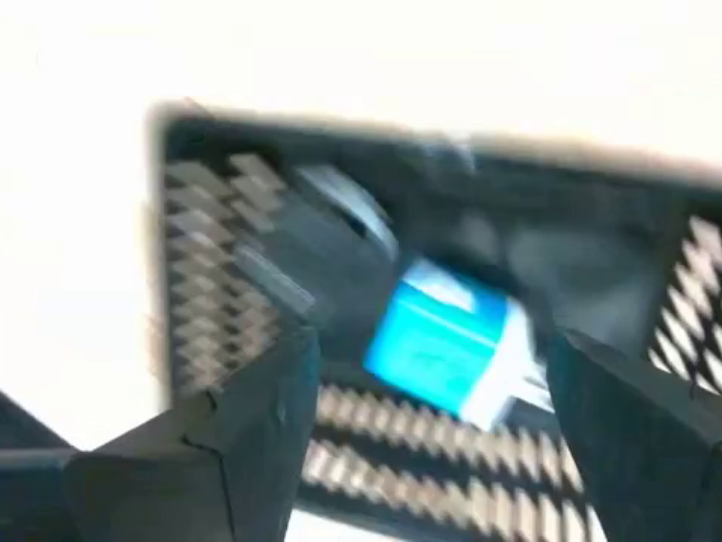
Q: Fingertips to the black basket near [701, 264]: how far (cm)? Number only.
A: 9.2
